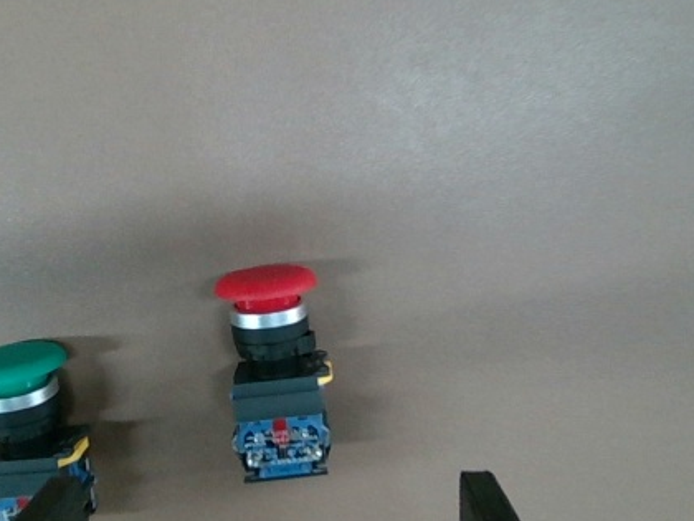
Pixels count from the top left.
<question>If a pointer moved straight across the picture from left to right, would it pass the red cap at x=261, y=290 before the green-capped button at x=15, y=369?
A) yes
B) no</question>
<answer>B</answer>
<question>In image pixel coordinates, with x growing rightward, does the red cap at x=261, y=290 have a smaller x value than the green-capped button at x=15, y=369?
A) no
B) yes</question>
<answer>A</answer>
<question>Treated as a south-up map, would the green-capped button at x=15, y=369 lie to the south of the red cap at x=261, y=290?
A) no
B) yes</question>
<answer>A</answer>
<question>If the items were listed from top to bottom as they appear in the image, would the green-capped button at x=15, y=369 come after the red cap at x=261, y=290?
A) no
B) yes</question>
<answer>B</answer>
